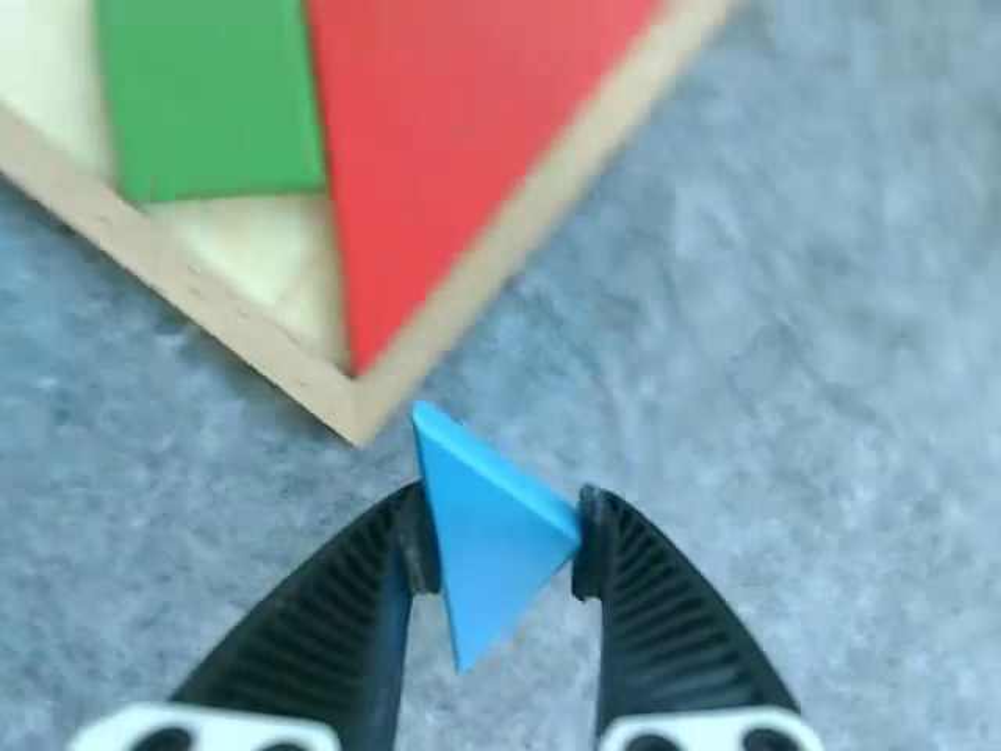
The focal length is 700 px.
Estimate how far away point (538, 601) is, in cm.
15.5
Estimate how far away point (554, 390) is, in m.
0.149
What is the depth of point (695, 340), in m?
0.151
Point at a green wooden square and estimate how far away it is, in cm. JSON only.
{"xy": [204, 93], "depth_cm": 12.1}
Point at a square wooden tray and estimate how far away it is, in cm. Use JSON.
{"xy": [518, 221], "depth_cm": 13.4}
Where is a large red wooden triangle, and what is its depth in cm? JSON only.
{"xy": [452, 125], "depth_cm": 12.8}
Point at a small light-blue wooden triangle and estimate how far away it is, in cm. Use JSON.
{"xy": [488, 532], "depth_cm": 11.6}
